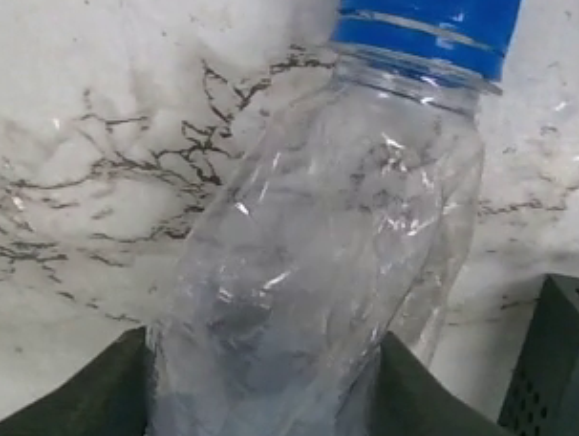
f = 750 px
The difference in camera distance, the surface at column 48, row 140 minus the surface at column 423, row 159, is 2 centimeters.
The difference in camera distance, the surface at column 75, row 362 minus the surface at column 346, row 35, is 4 centimeters.
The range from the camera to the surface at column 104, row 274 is 17 centimeters.
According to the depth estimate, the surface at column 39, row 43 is 15 centimeters from the camera.
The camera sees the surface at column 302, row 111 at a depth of 14 centimeters.
